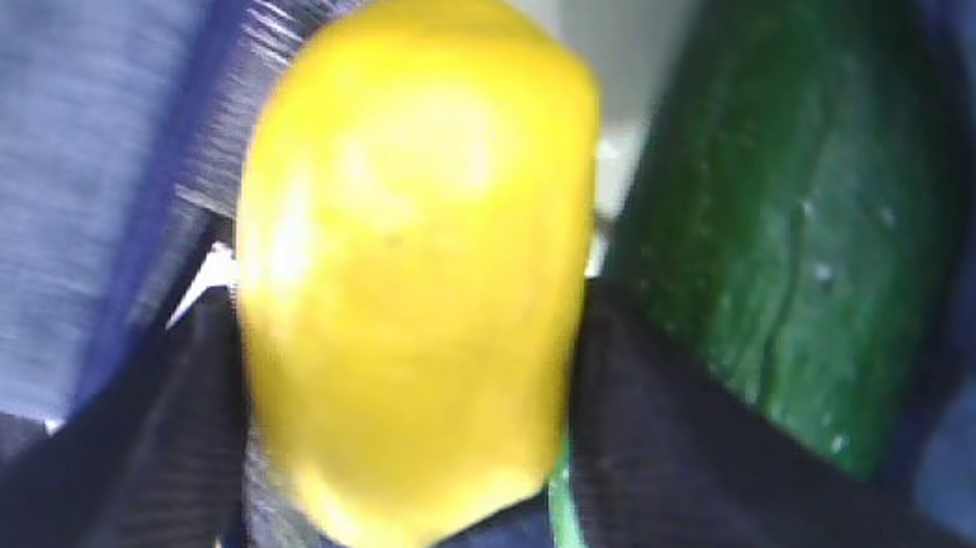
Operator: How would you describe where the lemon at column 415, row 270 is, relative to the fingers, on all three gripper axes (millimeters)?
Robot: 2 to the right / 18 up / 11 back
